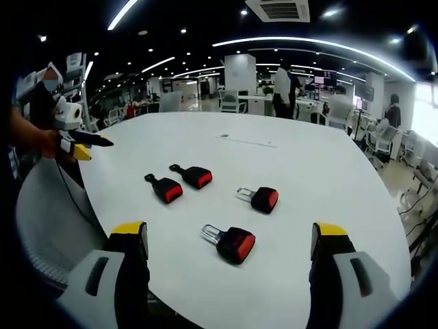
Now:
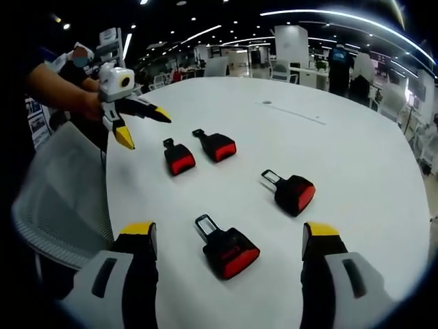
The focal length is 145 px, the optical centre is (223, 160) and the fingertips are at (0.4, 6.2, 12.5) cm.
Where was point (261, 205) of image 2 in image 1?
[242, 212]
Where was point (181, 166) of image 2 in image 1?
[172, 195]
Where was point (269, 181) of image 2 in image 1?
[244, 195]
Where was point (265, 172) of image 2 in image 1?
[239, 189]
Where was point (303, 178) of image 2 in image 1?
[268, 188]
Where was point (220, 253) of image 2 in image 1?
[231, 242]
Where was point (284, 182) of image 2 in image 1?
[255, 193]
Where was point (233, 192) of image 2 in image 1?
[219, 207]
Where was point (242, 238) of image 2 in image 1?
[242, 231]
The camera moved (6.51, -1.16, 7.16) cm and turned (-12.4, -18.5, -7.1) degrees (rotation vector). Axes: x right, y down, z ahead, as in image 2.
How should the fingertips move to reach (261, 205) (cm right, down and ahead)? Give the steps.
Same point in image 1: (242, 212)
Lens distortion: small
Corrected for the turn = (242, 212) rotated by (12.4, 18.5, 7.1) degrees = (286, 187)
Disparity in x = 286 - 261 = 25 px
Pixels from centre = 286 - 223 = 63 px
Depth = (focal length * move right - pixels from centre * move ahead) / disparity = (145 * 6.51 - 63 * 7.16) / 25 = (943.95 - 451.08) / 25 = 492.87 / 25 = 19.7 cm
Right of the camera ≈ 5.4 cm
Down from the camera ≈ 6.5 cm
Offset = (right, down, depth) - fingertips = (5.4, 6.5, 19.7) - (0.4, 6.2, 12.5) = (5.0, 0.3, 7.2) cm
Would closing now pinch that exact spot? no
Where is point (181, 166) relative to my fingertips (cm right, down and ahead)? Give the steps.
Same point in image 1: (172, 195)
Lens distortion: too large to triangulate
Depth ≈ 26.3 cm
Right of the camera ≈ -7.8 cm
Down from the camera ≈ 1.1 cm
Offset = (right, down, depth) - fingertips = (-7.8, 1.1, 26.3) - (0.4, 6.2, 12.5) = (-8.2, -5.1, 13.8) cm
Would closing now pinch that exact spot? no
